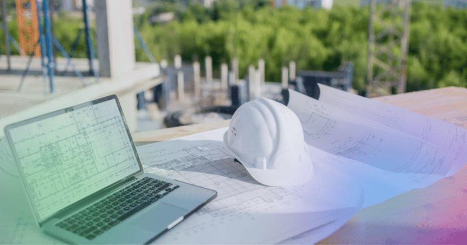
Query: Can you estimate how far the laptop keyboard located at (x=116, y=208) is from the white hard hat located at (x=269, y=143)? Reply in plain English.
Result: It's about 0.40m.
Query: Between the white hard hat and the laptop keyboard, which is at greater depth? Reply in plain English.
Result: The white hard hat is further away.
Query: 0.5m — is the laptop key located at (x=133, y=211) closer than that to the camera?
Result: No
